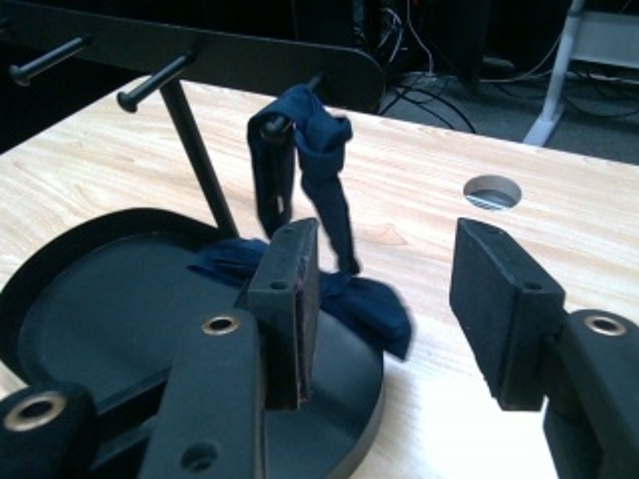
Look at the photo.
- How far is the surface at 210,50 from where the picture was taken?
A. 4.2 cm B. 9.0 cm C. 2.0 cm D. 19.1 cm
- D
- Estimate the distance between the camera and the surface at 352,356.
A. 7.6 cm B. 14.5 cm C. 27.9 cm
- C
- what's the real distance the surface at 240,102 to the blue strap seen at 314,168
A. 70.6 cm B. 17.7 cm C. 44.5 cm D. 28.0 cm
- C
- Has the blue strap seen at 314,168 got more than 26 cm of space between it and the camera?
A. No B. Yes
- A
